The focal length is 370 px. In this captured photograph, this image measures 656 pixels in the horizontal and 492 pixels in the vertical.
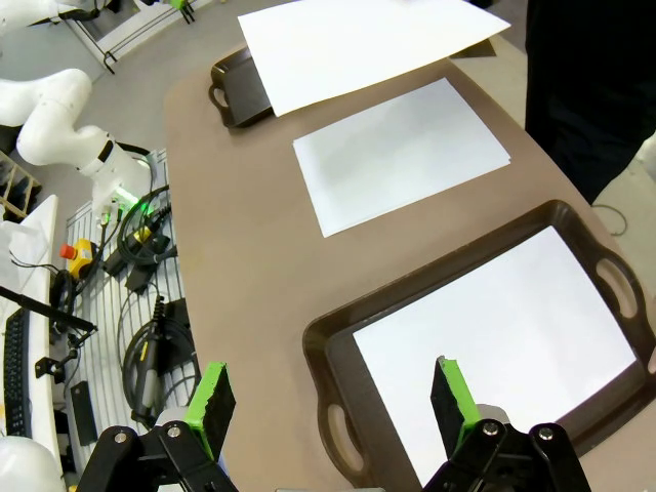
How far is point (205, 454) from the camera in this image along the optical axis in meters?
0.09

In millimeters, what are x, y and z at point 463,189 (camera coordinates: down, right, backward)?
(-98, 188, -496)

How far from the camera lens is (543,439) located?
0.08 m

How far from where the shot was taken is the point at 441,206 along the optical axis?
0.49 metres

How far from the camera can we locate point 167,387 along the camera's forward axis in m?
0.66

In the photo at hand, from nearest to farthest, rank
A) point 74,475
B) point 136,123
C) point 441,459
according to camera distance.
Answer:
point 441,459, point 74,475, point 136,123

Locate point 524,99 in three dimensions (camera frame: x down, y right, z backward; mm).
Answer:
(-815, 994, -1606)

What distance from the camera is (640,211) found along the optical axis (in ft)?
3.83

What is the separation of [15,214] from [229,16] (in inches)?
109.12

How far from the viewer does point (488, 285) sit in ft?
1.40

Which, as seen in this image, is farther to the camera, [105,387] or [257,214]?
[105,387]

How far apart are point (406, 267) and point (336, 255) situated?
9.8 centimetres

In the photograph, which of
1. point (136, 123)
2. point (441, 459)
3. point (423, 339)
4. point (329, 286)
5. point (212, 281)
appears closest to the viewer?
point (441, 459)

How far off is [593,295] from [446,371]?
38.7 cm

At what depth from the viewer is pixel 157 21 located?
3360 millimetres

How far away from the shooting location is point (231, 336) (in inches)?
19.80

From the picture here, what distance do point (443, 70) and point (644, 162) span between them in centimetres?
140.9

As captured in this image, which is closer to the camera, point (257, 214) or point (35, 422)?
point (257, 214)

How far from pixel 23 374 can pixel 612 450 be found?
1.21 metres

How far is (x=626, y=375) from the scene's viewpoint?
325 mm

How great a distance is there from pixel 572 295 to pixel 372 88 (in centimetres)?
48.9

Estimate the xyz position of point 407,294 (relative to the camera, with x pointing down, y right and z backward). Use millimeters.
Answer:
(45, 93, -445)

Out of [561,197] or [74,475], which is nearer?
[561,197]
